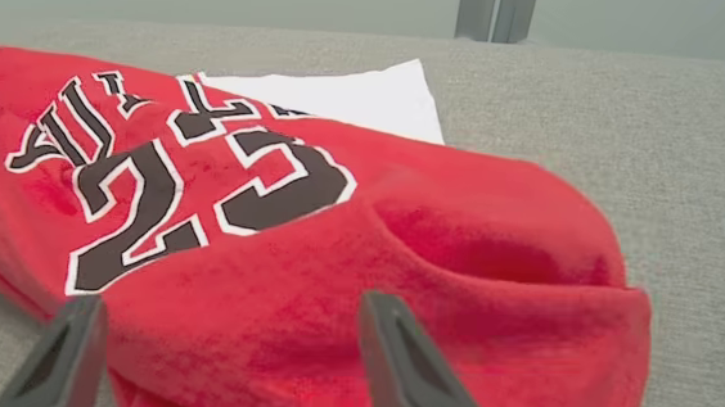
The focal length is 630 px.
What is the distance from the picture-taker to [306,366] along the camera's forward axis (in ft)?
0.541

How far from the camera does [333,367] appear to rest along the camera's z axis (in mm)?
165

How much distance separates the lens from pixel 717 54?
0.725 meters

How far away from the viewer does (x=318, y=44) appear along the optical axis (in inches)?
17.19

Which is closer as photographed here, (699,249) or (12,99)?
(12,99)

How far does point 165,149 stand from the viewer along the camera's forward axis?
222 mm

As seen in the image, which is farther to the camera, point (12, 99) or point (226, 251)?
point (12, 99)

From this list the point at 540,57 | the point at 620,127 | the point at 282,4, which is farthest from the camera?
the point at 282,4

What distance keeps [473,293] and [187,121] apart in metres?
0.122

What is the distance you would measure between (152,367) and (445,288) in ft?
0.262

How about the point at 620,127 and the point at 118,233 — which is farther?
the point at 620,127

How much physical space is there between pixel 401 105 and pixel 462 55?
0.087 metres

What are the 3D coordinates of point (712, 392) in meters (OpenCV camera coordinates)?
(0.109, 0.061, 0.225)

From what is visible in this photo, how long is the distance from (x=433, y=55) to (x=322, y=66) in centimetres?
7.0

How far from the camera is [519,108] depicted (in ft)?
1.182

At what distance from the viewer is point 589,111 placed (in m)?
0.364

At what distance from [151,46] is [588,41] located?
1.585 ft

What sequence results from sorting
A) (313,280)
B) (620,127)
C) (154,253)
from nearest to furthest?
1. (313,280)
2. (154,253)
3. (620,127)

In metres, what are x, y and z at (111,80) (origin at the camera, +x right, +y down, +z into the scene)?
(-0.106, -0.054, 0.263)

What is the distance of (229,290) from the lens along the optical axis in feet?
0.536

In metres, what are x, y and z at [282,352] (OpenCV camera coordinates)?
(-0.020, 0.039, 0.162)

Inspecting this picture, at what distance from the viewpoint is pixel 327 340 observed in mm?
163

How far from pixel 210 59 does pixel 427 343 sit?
34.5 centimetres
